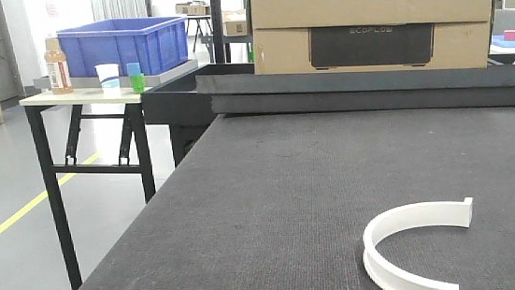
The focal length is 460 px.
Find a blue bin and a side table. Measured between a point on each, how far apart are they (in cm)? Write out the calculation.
Blue bin: pixel (121, 43), depth ≈ 163.4 cm
Side table: pixel (51, 99), depth ≈ 157.0 cm
Difference across the image ≈ 30.2 cm
Depth difference = 163.4 − 157.0 = 6.4 cm
Straight-line distance = √(difference across the image² + depth difference²) = √(30.2² + 6.4²) = 30.9 cm
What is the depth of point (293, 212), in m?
0.533
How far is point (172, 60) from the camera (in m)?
1.863
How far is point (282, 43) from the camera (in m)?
0.964
